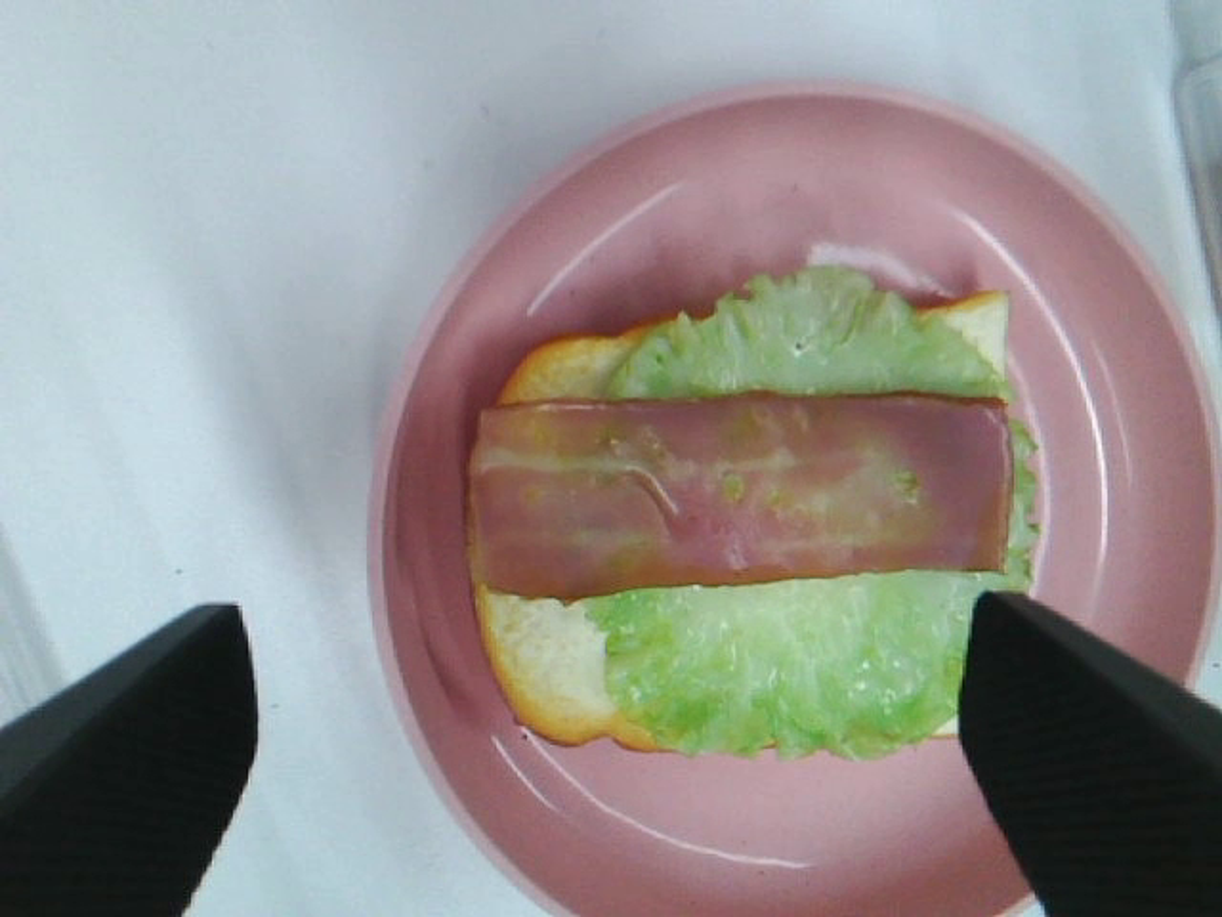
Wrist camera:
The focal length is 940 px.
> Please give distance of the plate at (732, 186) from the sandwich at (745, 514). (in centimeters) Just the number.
7.8
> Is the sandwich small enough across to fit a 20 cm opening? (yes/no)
Yes
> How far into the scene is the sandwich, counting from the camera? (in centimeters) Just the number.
21.4
